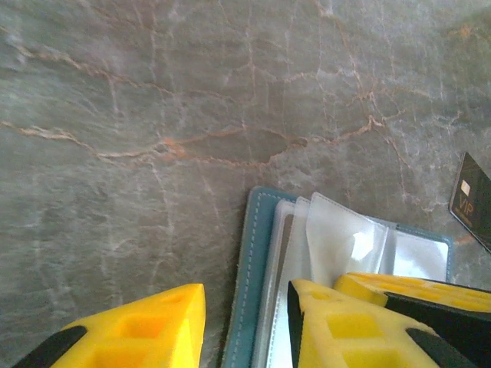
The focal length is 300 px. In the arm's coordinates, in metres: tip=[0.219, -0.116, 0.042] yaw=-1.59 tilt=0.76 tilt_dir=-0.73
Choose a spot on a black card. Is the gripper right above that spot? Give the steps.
Black card: pixel (471, 197)
Where the gripper would land: (203, 278)
Error right in the picture: about 0.220 m
Error up in the picture: about 0.036 m
Picture right, in the arm's axes = (cos(yaw), sin(yaw)) = (cos(-1.59), sin(-1.59)) = (-0.019, -1.000)
Picture up, in the arm's axes = (-sin(yaw), cos(yaw)) = (1.000, -0.019)
Move = error right * picture right + error up * picture up = 0.220 * (-0.019, -1.000) + 0.036 * (1.000, -0.019) = (0.032, -0.221) m
New position = tip + move = (0.219, -0.116) + (0.032, -0.221) = (0.251, -0.337) m
Distance to move = sqrt(0.032^2 + (-0.221)^2) = 0.223 m
Lined up (within 0.02 m)? 0.223 >= 0.02, so no
